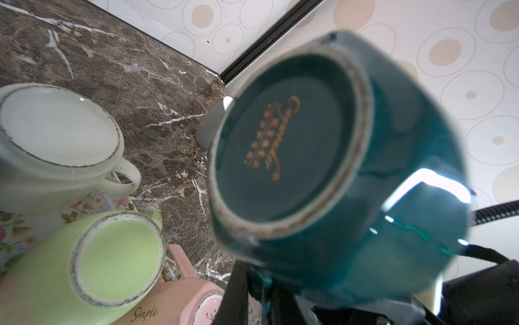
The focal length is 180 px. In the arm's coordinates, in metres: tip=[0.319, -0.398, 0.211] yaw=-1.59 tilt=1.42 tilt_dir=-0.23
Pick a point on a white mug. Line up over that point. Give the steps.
White mug: at (62, 142)
Spot straight below the gripper: (93, 316)
Gap right in the image ≈ -0.105 m
Gap up in the image ≈ 0.075 m
Image right, in the arm's axes = (cos(yaw), sin(yaw)) = (cos(-1.59), sin(-1.59)) = (-0.019, -1.000)
Image up, in the arm's axes = (-sin(yaw), cos(yaw)) = (1.000, -0.019)
Move = gap right × image right + gap up × image up = -0.105 × (-0.019, -1.000) + 0.075 × (1.000, -0.019) = (0.077, 0.104) m
Goal = tip + move = (0.319, -0.398) + (0.077, 0.104) = (0.396, -0.294) m
Distance to move = √(0.077² + 0.104²) = 0.129 m
Lined up before the move (within 0.02 m)? 0.129 ≥ 0.02, so no
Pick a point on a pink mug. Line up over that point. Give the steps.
Pink mug: at (184, 301)
Spot straight below the gripper: (93, 316)
Gap right in the image ≈ 0.022 m
Gap up in the image ≈ 0.001 m
Image right, in the arm's axes = (cos(yaw), sin(yaw)) = (cos(-1.59), sin(-1.59)) = (-0.019, -1.000)
Image up, in the arm's axes = (-sin(yaw), cos(yaw)) = (1.000, -0.019)
Move = gap right × image right + gap up × image up = 0.022 × (-0.019, -1.000) + 0.001 × (1.000, -0.019) = (0.001, -0.022) m
Goal = tip + move = (0.319, -0.398) + (0.001, -0.022) = (0.320, -0.420) m
Distance to move = √(0.001² + (-0.022)²) = 0.022 m
Lined up before the move (within 0.02 m)? 0.022 ≥ 0.02, so no
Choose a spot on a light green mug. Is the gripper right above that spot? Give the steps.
Light green mug: at (90, 271)
Spot straight below the gripper: (93, 316)
Gap right in the image ≈ -0.047 m
Gap up in the image ≈ 0.003 m
Image right, in the arm's axes = (cos(yaw), sin(yaw)) = (cos(-1.59), sin(-1.59)) = (-0.019, -1.000)
Image up, in the arm's axes = (-sin(yaw), cos(yaw)) = (1.000, -0.019)
Move = gap right × image right + gap up × image up = -0.047 × (-0.019, -1.000) + 0.003 × (1.000, -0.019) = (0.004, 0.047) m
Goal = tip + move = (0.319, -0.398) + (0.004, 0.047) = (0.323, -0.351) m
Distance to move = √(0.004² + 0.047²) = 0.047 m
Lined up (within 0.02 m)? 0.047 ≥ 0.02, so no
